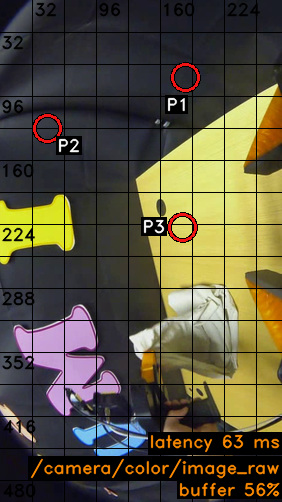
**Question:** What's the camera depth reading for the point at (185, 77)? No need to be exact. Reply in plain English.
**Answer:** The camera is 36 cm from the point at (185, 77).

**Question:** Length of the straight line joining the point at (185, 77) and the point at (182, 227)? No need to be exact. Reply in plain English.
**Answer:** It comes to 46 cm.

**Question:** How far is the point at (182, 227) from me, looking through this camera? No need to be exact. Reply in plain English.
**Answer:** Estimated at 51 cm.

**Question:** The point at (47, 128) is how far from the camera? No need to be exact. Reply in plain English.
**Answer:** Approximately 44 cm.

